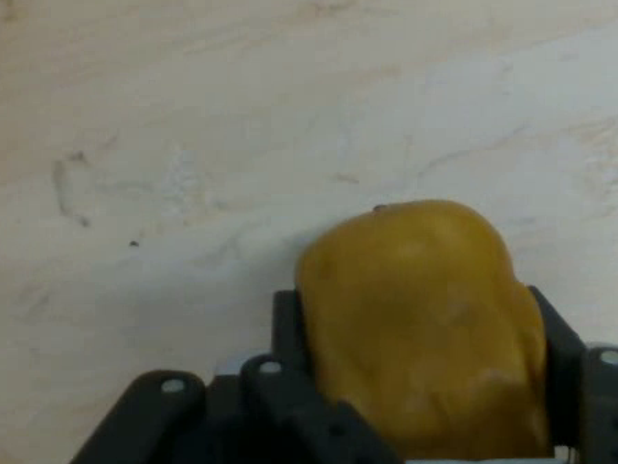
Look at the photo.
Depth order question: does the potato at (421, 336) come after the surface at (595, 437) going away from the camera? yes
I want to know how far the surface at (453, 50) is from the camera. 216 mm
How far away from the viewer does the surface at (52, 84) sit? 229 mm
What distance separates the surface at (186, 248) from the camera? 215 mm
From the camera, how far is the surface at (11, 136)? 228 mm
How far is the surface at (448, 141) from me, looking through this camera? 212 mm
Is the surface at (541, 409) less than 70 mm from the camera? no
